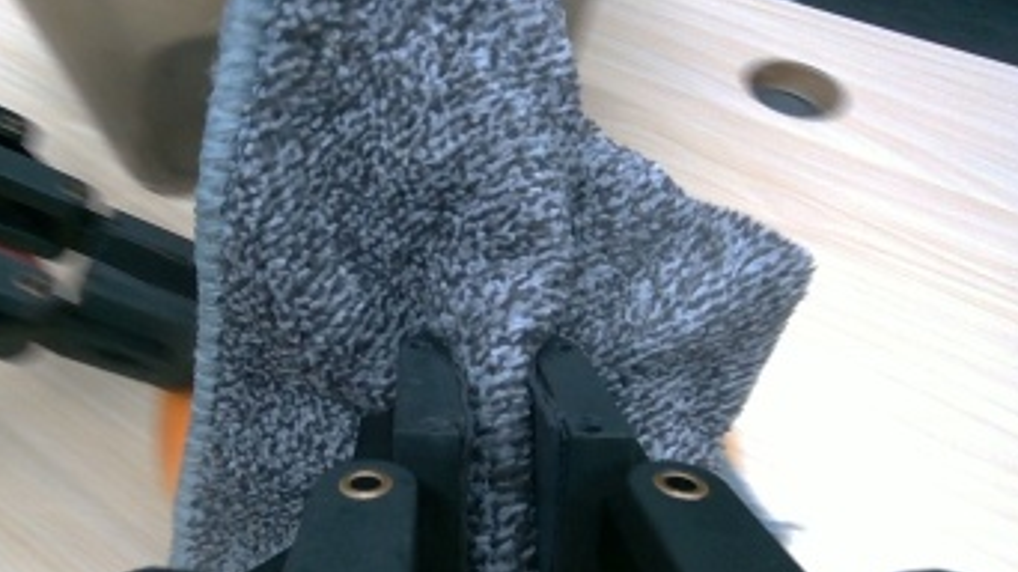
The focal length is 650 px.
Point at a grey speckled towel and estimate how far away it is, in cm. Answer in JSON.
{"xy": [421, 201], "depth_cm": 9.9}
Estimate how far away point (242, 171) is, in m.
0.092
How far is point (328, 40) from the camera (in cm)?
9.2
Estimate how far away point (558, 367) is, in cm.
9.0
